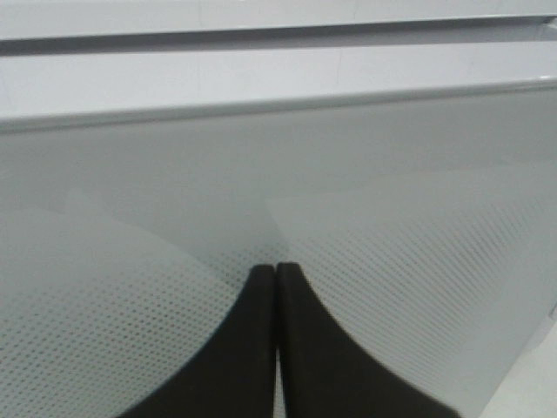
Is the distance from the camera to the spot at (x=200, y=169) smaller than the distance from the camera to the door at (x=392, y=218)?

Yes

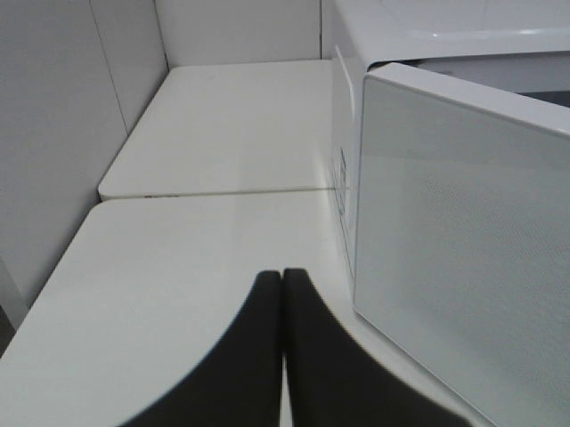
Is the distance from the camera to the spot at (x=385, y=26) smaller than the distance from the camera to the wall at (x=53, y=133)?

Yes

